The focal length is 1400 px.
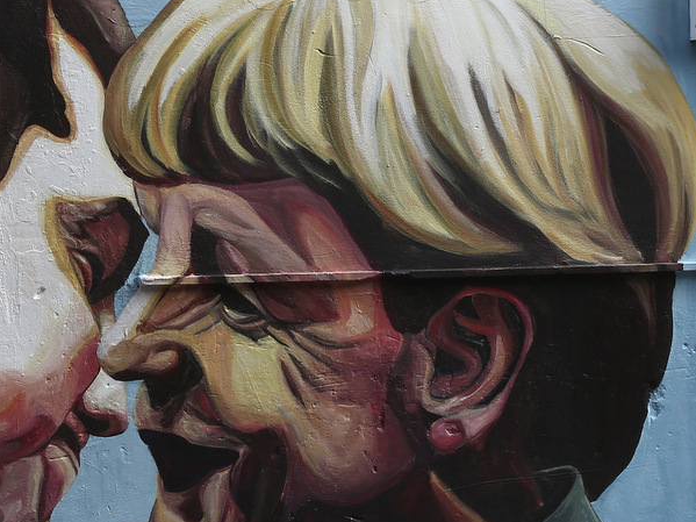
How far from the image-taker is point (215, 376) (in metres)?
4.89

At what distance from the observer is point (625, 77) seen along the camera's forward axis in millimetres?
5292

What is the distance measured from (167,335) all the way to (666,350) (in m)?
1.89

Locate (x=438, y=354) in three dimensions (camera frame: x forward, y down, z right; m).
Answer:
(5.09, 0.34, 0.33)

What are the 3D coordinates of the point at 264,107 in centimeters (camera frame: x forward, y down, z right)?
(497, -53, -29)

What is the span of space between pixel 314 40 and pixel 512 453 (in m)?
1.66

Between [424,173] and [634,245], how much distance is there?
2.89ft

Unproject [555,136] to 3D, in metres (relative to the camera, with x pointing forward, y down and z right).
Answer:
(5.22, -0.46, 0.78)

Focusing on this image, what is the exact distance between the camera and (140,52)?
16.1 feet

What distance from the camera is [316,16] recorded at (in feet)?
16.5

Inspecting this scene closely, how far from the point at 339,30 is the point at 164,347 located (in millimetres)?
1271

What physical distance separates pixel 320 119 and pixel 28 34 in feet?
3.30

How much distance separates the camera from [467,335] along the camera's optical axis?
5119 millimetres

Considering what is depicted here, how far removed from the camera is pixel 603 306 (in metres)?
5.26

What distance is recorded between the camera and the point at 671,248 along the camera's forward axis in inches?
210

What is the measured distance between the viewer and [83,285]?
4.81m

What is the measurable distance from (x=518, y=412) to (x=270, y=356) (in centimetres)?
95

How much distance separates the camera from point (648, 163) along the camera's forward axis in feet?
17.5
